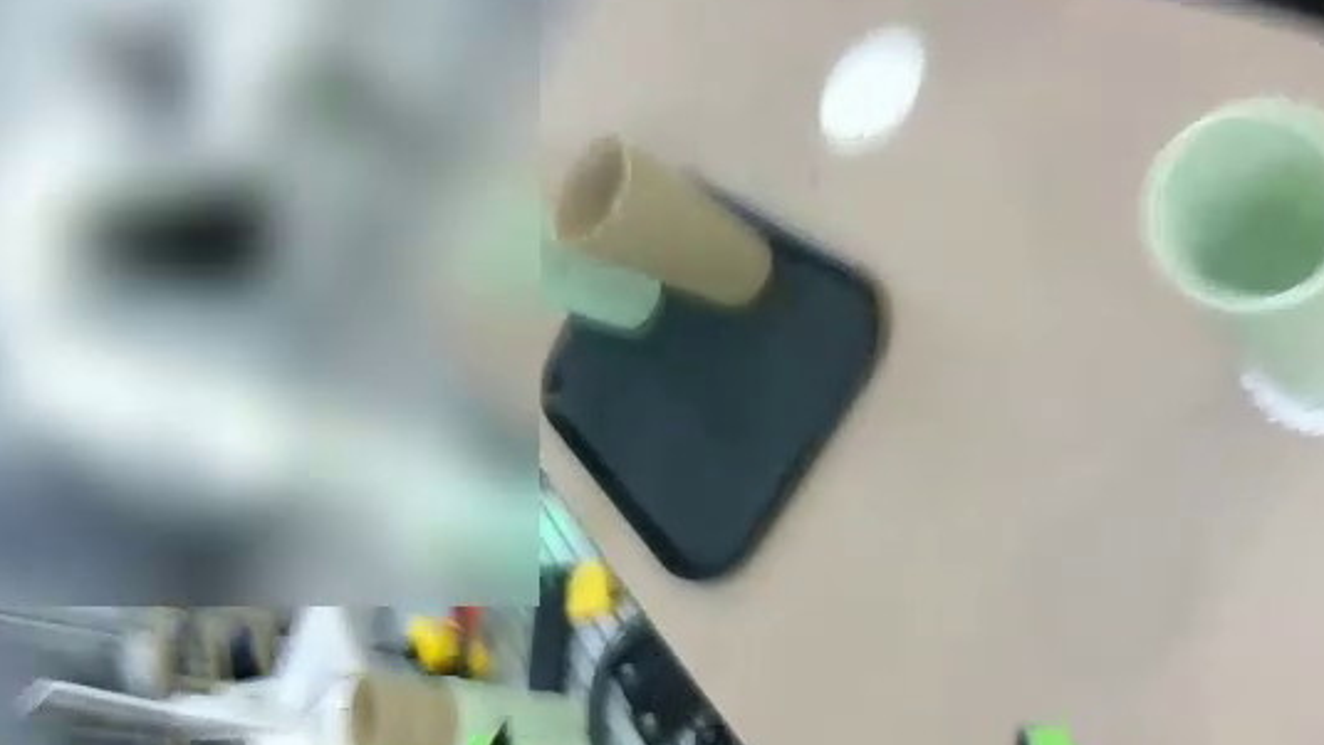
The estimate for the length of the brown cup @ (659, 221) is seventeen centimetres.
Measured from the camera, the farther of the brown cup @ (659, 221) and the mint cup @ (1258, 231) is the brown cup.
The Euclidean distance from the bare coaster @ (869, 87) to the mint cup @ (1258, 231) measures thirty-eight centimetres.
